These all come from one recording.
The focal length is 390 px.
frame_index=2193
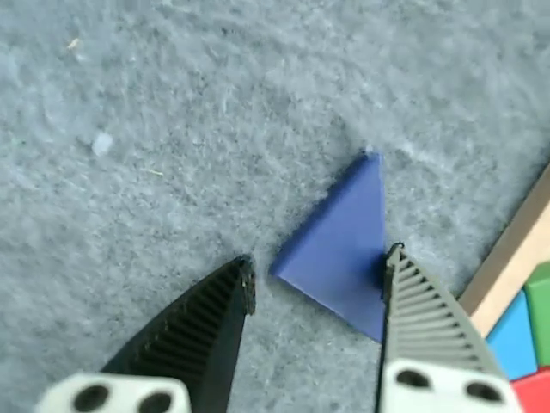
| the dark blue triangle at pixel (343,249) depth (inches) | 5 |
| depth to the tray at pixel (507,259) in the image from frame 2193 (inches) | 5 |
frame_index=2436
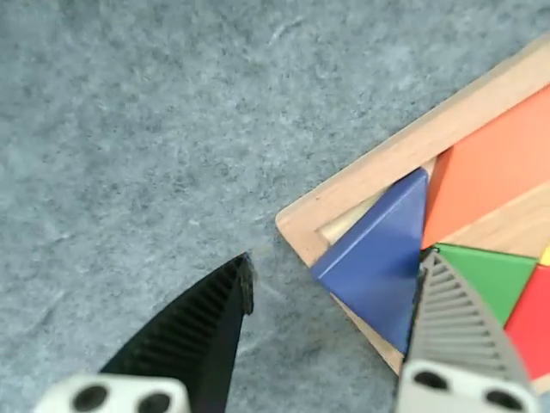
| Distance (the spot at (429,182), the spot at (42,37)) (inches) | 5 |
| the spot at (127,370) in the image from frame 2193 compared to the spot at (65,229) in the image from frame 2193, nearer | spot at (127,370) in the image from frame 2193 |
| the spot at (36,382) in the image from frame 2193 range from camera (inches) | 5 |
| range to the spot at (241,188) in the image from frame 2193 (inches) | 5 |
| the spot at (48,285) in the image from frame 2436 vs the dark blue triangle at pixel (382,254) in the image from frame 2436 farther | spot at (48,285) in the image from frame 2436 |
